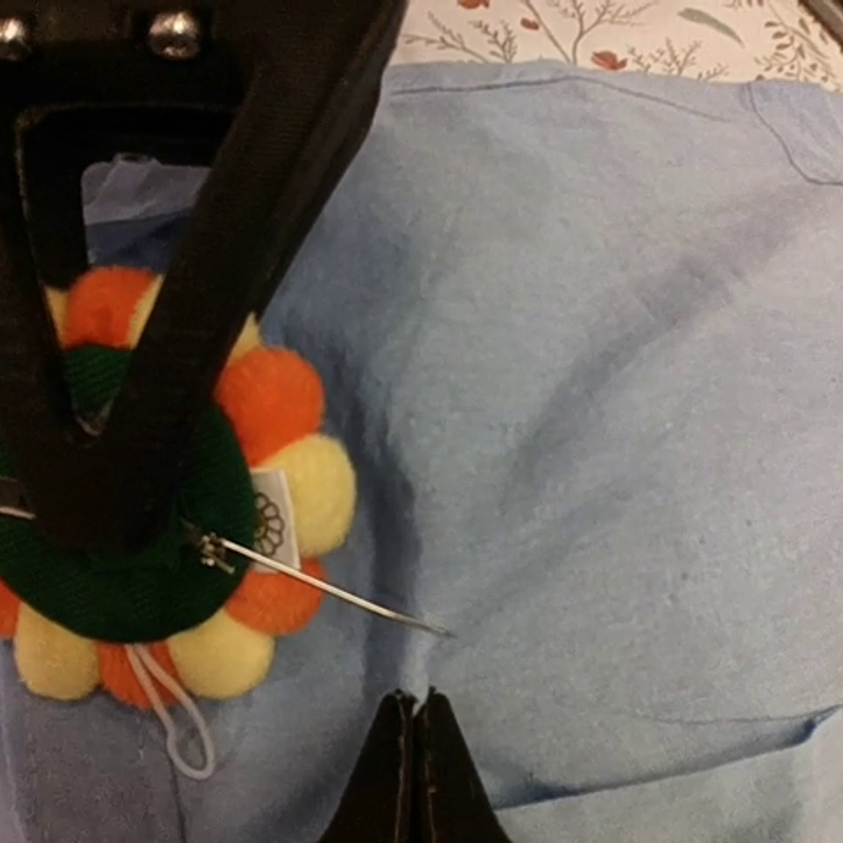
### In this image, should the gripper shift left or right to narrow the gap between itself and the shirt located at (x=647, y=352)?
right

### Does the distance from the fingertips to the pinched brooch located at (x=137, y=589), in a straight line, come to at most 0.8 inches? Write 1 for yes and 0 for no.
0

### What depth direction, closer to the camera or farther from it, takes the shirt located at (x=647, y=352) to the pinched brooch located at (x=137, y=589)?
closer

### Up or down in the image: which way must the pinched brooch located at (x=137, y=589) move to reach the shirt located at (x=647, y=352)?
up

